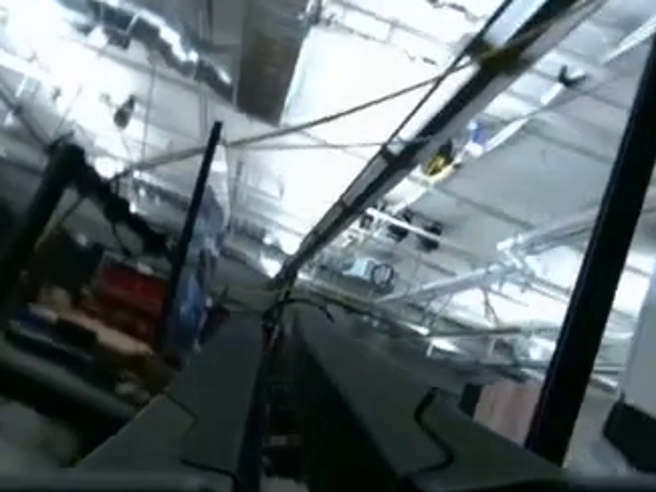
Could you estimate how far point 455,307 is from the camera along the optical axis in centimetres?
472.5

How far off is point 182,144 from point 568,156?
2376 mm

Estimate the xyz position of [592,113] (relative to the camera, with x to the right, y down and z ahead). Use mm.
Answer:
(1305, -668, 3515)

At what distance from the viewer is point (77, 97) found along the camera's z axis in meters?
4.321

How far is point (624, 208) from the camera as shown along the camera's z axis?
816mm

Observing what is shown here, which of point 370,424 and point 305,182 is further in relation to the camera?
point 305,182

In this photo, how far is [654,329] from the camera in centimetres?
368.2

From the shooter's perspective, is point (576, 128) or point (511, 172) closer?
point (576, 128)

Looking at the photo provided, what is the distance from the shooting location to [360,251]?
15.309 feet

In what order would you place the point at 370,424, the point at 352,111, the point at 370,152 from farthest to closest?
the point at 370,152
the point at 352,111
the point at 370,424

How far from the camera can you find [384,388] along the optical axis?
7.9 cm

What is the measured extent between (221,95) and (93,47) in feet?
2.927

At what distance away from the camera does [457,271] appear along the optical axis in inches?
184.40

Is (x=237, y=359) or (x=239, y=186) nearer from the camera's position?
(x=237, y=359)

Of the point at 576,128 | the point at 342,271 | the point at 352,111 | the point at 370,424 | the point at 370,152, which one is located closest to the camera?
the point at 370,424

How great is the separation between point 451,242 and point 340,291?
2.704 ft

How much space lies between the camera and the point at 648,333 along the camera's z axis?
3.705 meters

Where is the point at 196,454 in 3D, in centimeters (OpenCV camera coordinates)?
(-1.2, 2.0, 6.0)

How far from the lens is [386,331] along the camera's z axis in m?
4.753

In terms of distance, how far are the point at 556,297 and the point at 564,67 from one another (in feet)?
6.234

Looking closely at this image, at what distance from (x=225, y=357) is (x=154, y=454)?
0.025 meters

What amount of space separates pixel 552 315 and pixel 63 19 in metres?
3.752

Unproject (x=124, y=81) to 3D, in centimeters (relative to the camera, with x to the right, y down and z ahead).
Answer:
(-140.4, -113.3, 431.6)
